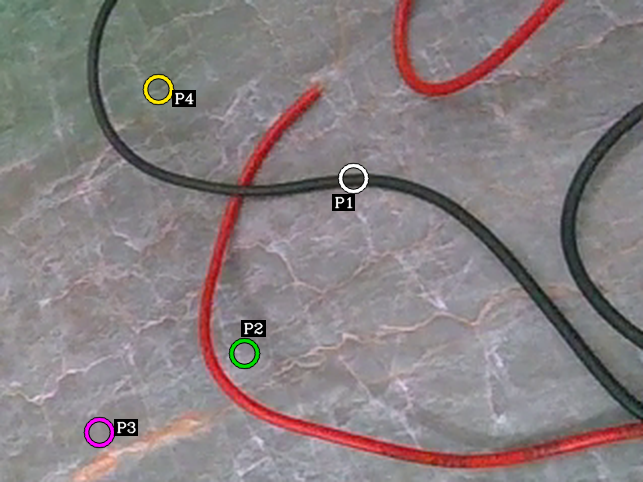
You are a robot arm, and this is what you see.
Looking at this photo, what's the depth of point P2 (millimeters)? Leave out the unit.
221
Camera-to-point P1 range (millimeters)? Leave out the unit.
214
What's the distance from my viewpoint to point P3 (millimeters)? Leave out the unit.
237
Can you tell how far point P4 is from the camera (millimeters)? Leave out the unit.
246
